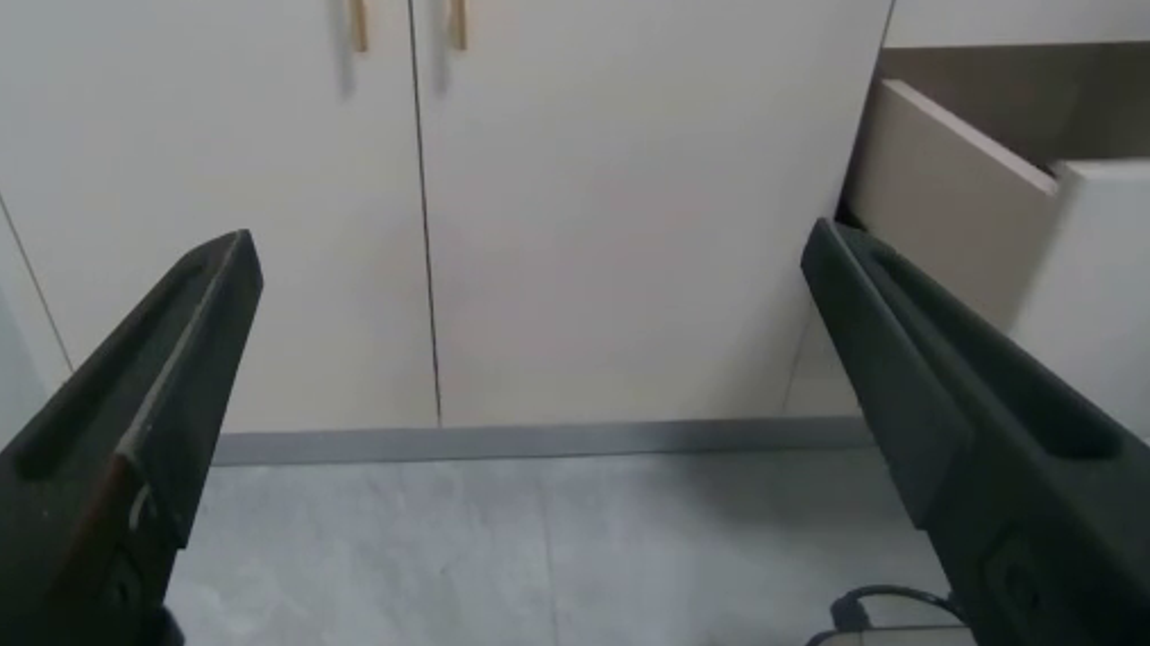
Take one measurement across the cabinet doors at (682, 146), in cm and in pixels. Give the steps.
True span ≈ 38.2 cm
Edges: (423, 146), (849, 146)
Apparent span = 849 - 423 = 426 px
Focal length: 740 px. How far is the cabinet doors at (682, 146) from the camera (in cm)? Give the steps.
Depth = focal length * true span / apparent span = 740 * 38.2 / 426 = 66.4 cm
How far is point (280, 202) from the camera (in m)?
0.675
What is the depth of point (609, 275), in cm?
73.8
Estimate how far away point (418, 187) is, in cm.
67.1
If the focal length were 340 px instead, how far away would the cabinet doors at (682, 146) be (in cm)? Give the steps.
Depth = focal length * true span / apparent span = 340 * 38.2 / 426 = 30.5 cm
